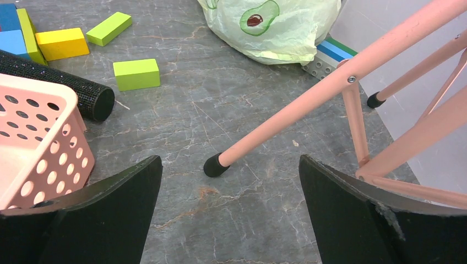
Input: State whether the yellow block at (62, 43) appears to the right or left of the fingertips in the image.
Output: left
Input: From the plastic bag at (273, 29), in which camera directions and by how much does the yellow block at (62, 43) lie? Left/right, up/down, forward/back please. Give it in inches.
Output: left by 10.5, down by 1.1 and back by 1.1
